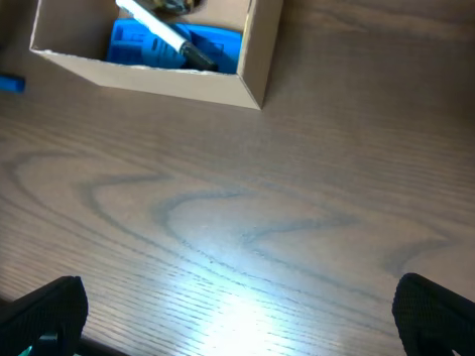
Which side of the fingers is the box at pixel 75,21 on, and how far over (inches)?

It comes to 6.3 inches to the left.

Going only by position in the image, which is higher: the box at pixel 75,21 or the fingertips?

The box at pixel 75,21 is higher in the image.

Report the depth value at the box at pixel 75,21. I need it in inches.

It's about 12.5 inches away.

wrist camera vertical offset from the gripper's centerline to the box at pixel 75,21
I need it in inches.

Target offset 3.2 inches up.

